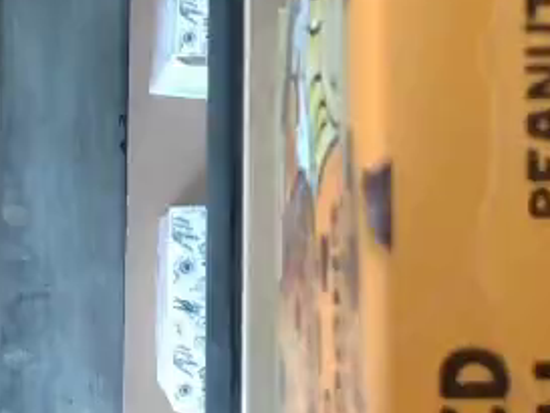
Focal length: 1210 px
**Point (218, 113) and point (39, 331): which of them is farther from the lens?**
Probably point (39, 331).

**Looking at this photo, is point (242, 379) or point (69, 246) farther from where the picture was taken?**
Point (69, 246), I'd say.

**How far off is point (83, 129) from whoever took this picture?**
Looks like 972 millimetres.

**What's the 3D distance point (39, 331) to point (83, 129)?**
I get 161 millimetres.

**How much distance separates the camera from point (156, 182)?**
Close to 902 millimetres.

